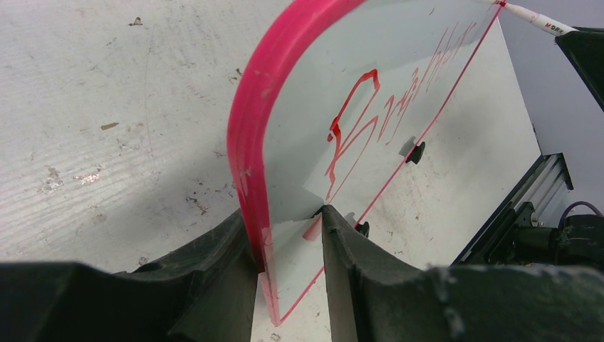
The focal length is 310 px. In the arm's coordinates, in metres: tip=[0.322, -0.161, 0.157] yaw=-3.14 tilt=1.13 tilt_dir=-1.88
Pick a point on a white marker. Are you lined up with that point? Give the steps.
White marker: pixel (552, 26)
Going straight down, the gripper lands at: (289, 209)
Gap right in the picture ≈ 0.238 m
Gap up in the picture ≈ 0.165 m
Picture right, in the arm's axes = (cos(yaw), sin(yaw)) = (cos(-3.14), sin(-3.14)) = (-1.000, -0.002)
Picture up, in the arm's axes = (-sin(yaw), cos(yaw)) = (0.002, -1.000)
Move = gap right × picture right + gap up × picture up = 0.238 × (-1.000, -0.002) + 0.165 × (0.002, -1.000) = (-0.238, -0.165) m
New position = tip + move = (0.322, -0.161) + (-0.238, -0.165) = (0.084, -0.326) m
Distance to move = √((-0.238)² + (-0.165)²) = 0.290 m
Lined up (within 0.02 m)? 0.290 ≥ 0.02, so no
